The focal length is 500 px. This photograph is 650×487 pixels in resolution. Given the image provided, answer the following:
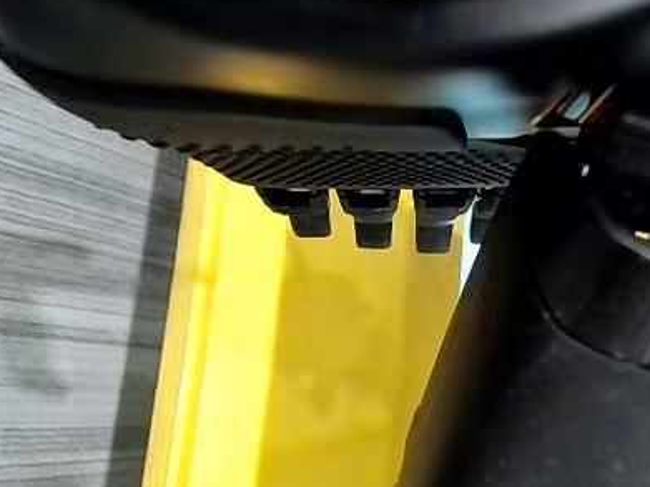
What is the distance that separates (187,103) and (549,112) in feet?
0.15

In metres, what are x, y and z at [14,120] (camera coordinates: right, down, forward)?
(-0.316, -0.125, 0.605)

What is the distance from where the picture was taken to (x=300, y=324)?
0.58 m

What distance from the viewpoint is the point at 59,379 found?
60.6 cm

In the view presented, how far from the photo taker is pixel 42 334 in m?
0.60

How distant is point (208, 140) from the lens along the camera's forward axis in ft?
0.27

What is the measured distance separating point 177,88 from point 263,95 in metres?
0.01

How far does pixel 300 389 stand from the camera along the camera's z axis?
1.890 ft

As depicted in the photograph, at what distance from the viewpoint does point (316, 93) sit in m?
0.06

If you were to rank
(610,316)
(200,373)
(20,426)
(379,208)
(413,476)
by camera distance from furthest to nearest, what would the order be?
(20,426) → (200,373) → (379,208) → (413,476) → (610,316)

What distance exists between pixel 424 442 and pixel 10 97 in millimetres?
648

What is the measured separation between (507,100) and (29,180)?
64.0 cm

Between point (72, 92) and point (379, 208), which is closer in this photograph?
point (72, 92)

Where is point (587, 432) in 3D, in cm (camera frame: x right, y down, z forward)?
(3.6, 2.6, 6.4)

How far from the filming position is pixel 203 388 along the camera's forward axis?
0.51m

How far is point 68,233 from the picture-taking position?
0.62m

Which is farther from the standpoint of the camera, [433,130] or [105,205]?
[105,205]

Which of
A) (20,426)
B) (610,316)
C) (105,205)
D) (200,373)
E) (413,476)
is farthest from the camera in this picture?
(105,205)

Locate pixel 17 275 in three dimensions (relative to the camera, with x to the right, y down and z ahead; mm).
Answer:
(-312, 35, 594)

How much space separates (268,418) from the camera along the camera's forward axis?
1.796 ft

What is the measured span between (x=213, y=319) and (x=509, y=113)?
48.2cm

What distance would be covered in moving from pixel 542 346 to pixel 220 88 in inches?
2.04

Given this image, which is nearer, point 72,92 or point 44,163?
point 72,92
